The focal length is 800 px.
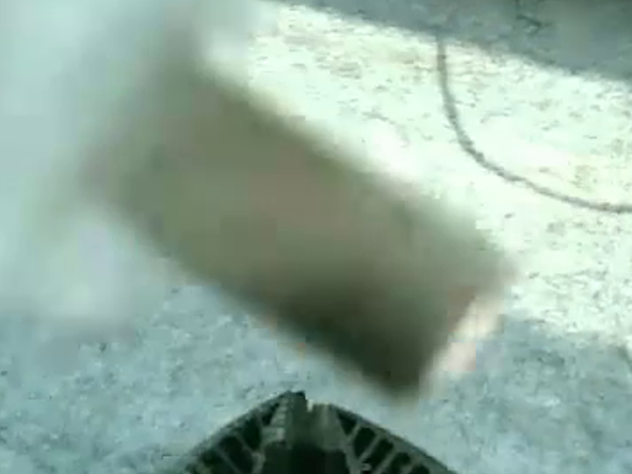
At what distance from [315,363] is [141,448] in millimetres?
43

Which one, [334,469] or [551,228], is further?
[551,228]

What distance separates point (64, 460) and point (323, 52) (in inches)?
5.56

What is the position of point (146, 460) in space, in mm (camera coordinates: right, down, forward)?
(-37, 49, 178)

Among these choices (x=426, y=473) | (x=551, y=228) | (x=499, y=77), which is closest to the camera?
(x=426, y=473)

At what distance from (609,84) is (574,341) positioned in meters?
0.094

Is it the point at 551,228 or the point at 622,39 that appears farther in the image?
the point at 622,39

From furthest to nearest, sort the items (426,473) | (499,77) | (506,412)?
1. (499,77)
2. (506,412)
3. (426,473)

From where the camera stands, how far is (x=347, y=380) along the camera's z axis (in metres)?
0.188

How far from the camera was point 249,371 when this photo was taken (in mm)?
189

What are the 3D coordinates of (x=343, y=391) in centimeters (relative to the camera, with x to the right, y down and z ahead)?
(0.6, 3.6, 18.6)

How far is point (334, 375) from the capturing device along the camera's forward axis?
0.619 ft

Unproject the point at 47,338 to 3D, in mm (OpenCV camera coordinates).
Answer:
(-63, 24, 196)

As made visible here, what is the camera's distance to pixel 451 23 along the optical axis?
259 mm

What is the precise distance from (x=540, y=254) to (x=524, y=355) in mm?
31

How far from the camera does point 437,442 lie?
178 mm

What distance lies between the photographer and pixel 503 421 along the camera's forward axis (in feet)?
0.594

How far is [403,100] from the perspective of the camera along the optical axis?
24.0 centimetres

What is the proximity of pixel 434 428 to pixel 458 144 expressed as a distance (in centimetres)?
8.8

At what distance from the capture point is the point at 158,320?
198 mm

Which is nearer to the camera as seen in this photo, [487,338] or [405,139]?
[487,338]

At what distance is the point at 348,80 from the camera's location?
24.5cm
